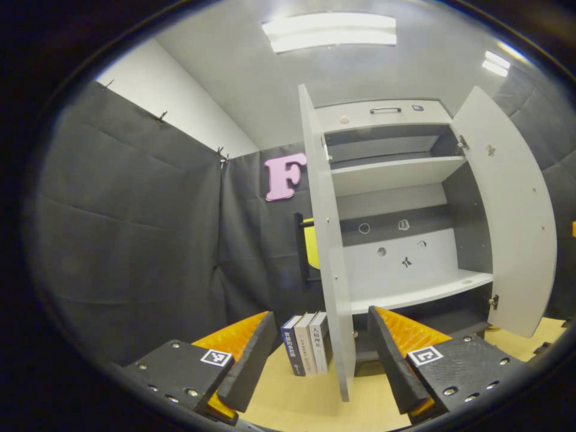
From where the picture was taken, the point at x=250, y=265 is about 0.941 m away.
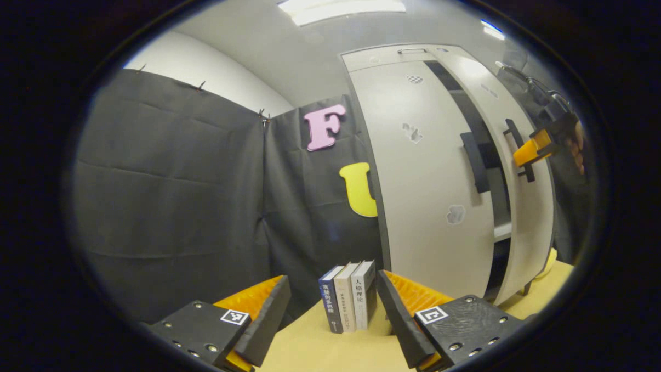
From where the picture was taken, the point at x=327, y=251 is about 0.933 m away.
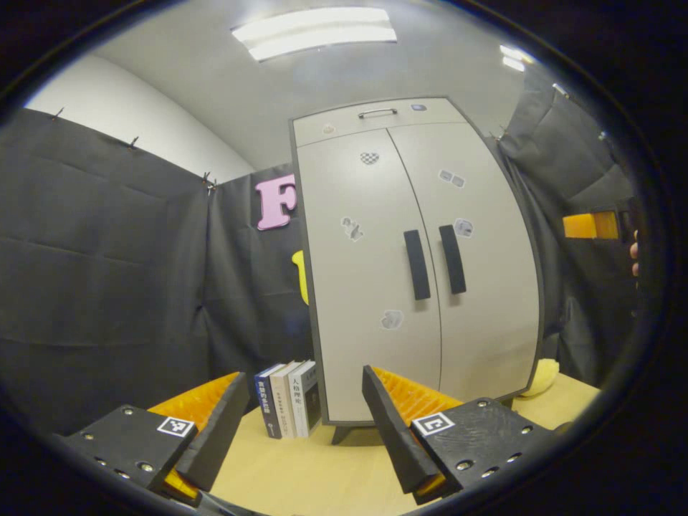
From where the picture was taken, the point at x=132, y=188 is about 0.697 m away.
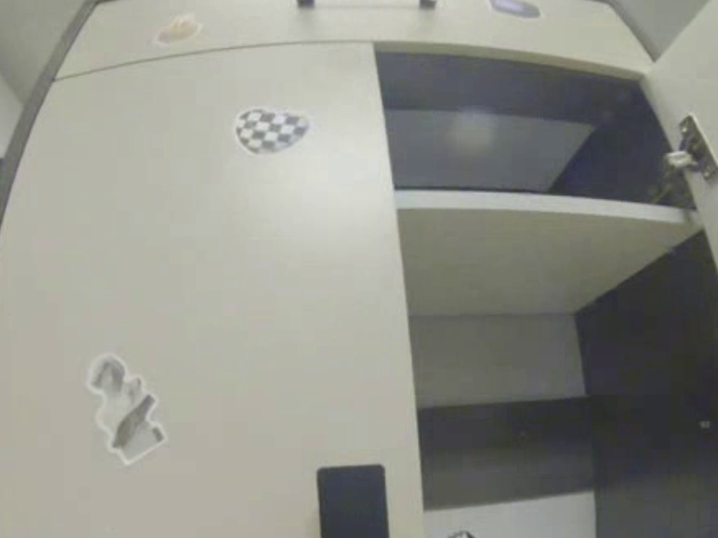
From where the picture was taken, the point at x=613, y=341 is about 0.485 m away.
